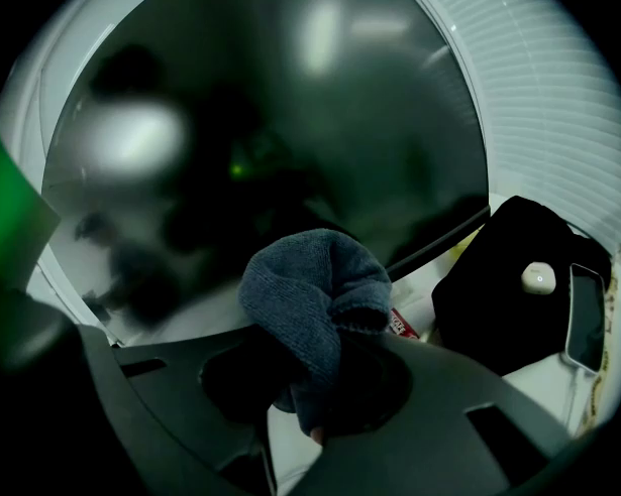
Can you tell how far pixel x=293, y=330 is from the camera? No need to be exact. Use a full sentence.
Pixel x=293, y=330 sits 8 centimeters from the camera.
Compare pixel x=421, y=314 with pixel x=423, y=153: which one is closer to the camera? Use a full sentence.
Pixel x=421, y=314 and pixel x=423, y=153 differ in depth, and the closer of them is pixel x=423, y=153.
I'd like the distance from the camera to pixel x=279, y=258. No need to be exact. Use a full sentence.
Relative to the camera, pixel x=279, y=258 sits at a depth of 10 centimeters.
